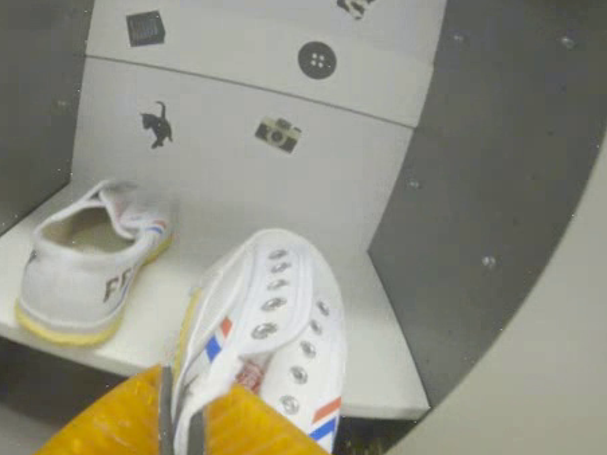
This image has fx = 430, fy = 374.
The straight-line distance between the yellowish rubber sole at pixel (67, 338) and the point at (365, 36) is 399 millimeters.
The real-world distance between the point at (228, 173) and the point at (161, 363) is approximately 259 millimeters.
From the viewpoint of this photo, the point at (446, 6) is 387 millimeters away.
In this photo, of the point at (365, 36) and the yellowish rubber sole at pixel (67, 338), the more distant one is the point at (365, 36).
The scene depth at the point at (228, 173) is 443 millimeters.
